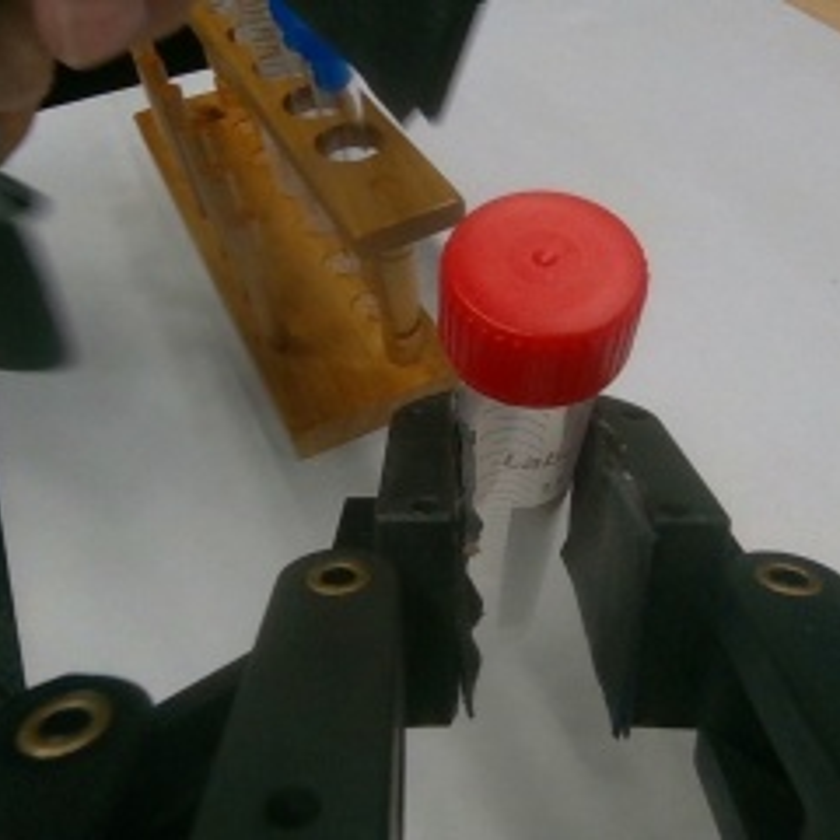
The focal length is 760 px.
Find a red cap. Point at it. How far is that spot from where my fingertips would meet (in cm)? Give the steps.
Where the fingertips would meet: pixel (503, 463), depth ≈ 11.2 cm
Red cap: pixel (544, 257), depth ≈ 6.4 cm
Ahead = object depth - fingertip depth = 6.4 - 11.2 = -4.8 cm
Right of the fingertips ≈ 0.0 cm
Down from the fingertips ≈ -2.0 cm
Distance = sqrt(ahead^2 + right^2 + down^2) = sqrt((-4.8)^2 + 0.0^2 + (-2.0)^2) = 5.2 cm
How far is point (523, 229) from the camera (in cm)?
6.6
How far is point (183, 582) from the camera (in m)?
0.241
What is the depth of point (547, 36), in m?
0.465
